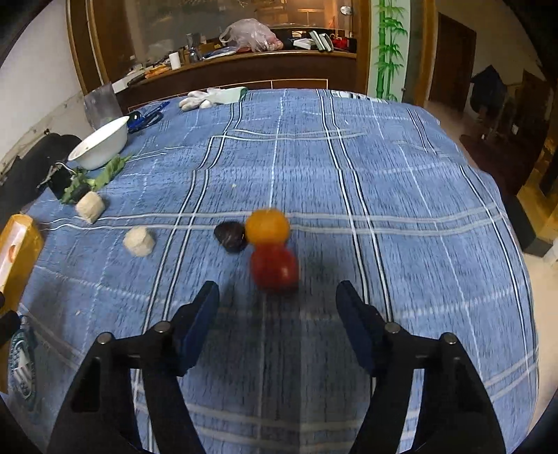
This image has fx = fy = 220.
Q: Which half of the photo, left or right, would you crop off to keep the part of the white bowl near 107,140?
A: Right.
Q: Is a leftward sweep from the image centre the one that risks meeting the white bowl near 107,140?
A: Yes.
